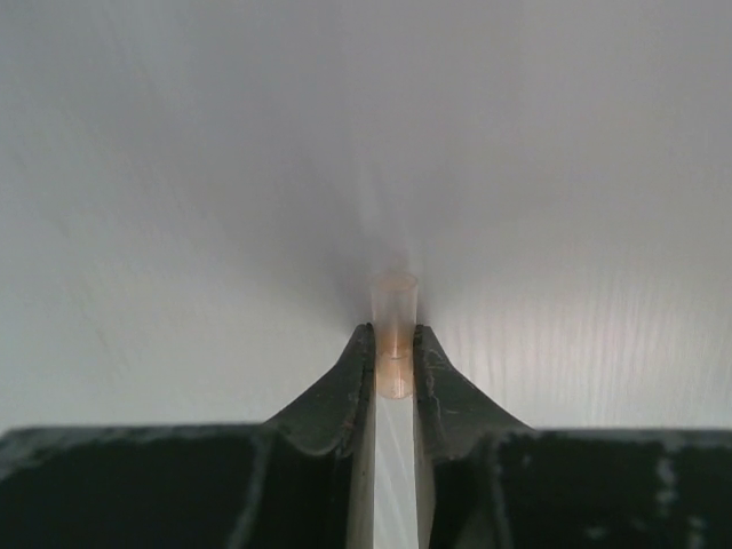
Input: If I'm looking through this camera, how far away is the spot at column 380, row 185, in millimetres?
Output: 127 mm.
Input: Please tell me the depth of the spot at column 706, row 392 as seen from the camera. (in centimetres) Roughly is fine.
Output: 15 cm.
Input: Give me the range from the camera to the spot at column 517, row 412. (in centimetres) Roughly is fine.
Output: 16 cm.
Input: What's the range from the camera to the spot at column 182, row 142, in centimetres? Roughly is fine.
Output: 13 cm.
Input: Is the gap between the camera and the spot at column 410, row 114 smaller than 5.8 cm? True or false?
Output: False.
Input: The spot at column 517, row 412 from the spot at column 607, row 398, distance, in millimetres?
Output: 29 mm.
